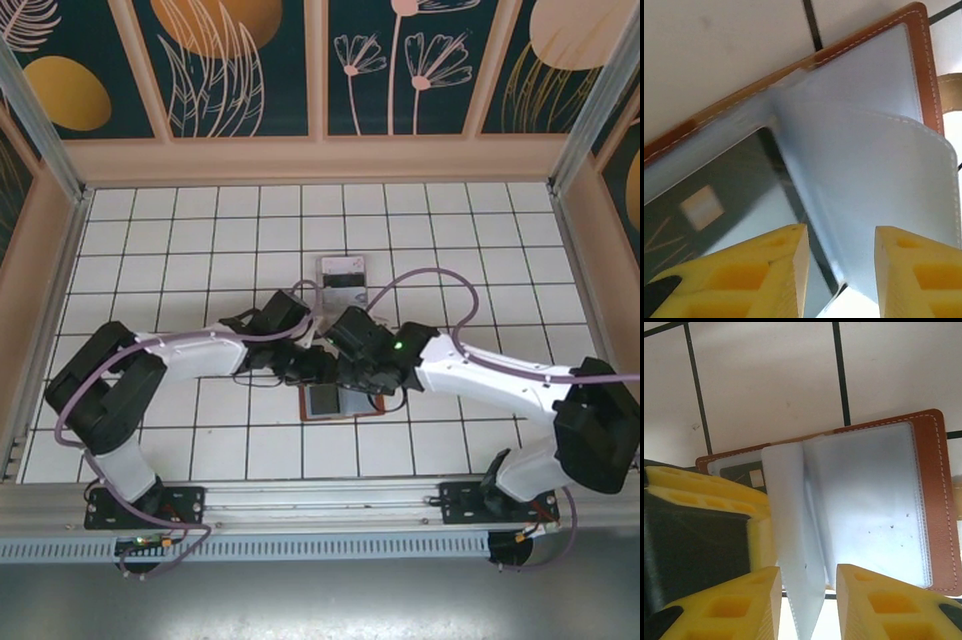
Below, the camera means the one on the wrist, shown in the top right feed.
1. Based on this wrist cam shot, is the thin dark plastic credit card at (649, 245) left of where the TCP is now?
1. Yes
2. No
1
